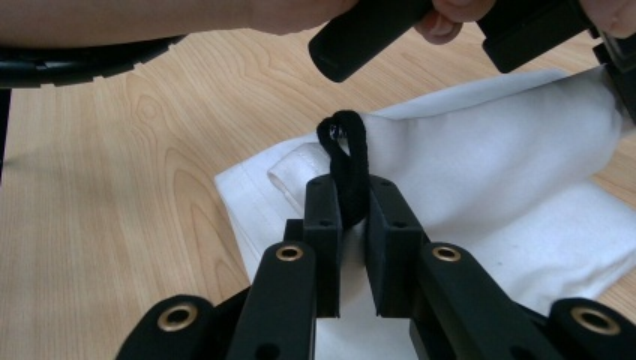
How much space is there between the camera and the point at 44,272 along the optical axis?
0.198 m

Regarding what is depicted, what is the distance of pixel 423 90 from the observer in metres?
0.265

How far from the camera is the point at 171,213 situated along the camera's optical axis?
0.215 metres

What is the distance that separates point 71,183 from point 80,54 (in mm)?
205

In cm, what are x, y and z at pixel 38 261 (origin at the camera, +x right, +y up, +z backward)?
(-17.6, -5.2, -20.4)

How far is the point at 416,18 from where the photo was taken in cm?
11.8

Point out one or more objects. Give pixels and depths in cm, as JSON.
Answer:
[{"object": "white cloth bag", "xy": [486, 150], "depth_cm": 13.2}]

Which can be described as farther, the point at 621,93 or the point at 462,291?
the point at 621,93

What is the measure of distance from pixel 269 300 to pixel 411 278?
0.116ft

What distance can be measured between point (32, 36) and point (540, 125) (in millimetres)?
179

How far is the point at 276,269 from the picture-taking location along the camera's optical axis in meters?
0.064

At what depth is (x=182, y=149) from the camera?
0.257 m

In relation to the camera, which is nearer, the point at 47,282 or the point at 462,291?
the point at 462,291

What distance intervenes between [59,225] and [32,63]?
0.180m

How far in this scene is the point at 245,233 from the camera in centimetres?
19.5

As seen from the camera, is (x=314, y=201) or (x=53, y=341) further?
(x=53, y=341)

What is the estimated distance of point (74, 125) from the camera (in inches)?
11.84

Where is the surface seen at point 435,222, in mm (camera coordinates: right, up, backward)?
(42, -16, -117)
